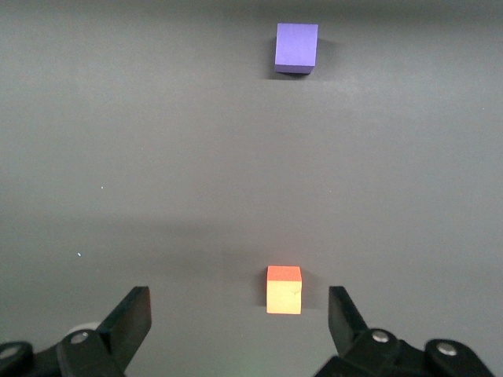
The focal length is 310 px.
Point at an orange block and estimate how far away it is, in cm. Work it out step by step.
Location: (284, 290)
Opposite edges: (284, 266), (284, 313)
Apparent size = 313 - 266 = 47 px
Actual size ≈ 8.2 cm
Distance from the camera = focal length · actual size / apparent size = 310 · 8.2 / 47 = 54.1 cm
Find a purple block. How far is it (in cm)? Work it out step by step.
Location: (296, 47)
Opposite edges: (275, 47), (317, 50)
Apparent size = √((317 - 275)² + (50 - 47)²) = 42 px
Actual size ≈ 6.3 cm
Distance from the camera = focal length · actual size / apparent size = 310 · 6.3 / 42 = 46.5 cm
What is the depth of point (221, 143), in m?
0.547
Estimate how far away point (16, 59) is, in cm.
54.9
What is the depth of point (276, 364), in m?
0.616
